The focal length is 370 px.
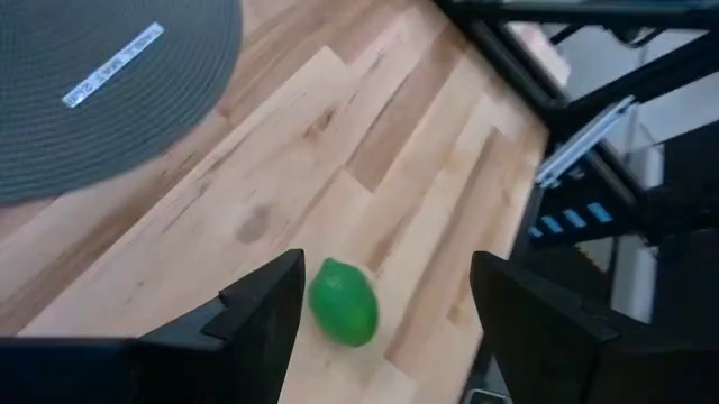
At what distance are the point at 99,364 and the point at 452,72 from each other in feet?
1.65

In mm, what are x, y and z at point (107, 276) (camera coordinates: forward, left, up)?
(234, 166, -46)

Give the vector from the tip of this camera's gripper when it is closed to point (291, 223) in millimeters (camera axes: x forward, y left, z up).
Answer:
(197, 69, 3)

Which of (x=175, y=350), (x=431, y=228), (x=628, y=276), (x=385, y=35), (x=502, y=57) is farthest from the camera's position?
(x=628, y=276)

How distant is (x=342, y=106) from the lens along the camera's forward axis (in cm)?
36.9

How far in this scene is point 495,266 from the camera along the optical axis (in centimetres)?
9.2

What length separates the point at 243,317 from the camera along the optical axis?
0.07 meters

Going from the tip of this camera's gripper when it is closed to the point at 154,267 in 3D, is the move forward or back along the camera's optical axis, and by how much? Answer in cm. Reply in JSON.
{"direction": "forward", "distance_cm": 13.9}

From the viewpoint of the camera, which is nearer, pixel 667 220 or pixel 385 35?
pixel 385 35

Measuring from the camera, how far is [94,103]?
25.8 cm

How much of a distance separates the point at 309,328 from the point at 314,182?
12.5 centimetres

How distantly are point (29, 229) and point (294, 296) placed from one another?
22.7cm

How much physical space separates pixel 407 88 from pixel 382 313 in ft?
0.84

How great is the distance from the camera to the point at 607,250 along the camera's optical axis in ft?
7.99

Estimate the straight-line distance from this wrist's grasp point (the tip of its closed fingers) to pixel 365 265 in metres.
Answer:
0.22

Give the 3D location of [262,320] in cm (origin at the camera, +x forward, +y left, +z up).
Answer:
(7.1, 2.0, -2.3)

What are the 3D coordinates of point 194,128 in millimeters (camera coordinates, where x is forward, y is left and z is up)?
(289, 133, 61)

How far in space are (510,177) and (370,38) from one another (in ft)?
0.82

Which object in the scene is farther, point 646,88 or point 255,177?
point 646,88

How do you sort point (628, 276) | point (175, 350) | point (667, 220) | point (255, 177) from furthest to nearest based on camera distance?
point (628, 276) → point (667, 220) → point (255, 177) → point (175, 350)

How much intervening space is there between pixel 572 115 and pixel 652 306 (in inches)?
105.95

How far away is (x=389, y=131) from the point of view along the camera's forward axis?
39.0cm

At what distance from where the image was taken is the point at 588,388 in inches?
2.37

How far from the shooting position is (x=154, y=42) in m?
0.29

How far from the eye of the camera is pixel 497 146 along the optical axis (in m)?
0.48

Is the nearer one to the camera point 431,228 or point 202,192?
point 202,192

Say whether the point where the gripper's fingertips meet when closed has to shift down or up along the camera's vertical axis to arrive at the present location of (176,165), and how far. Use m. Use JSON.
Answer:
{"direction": "up", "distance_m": 0.049}
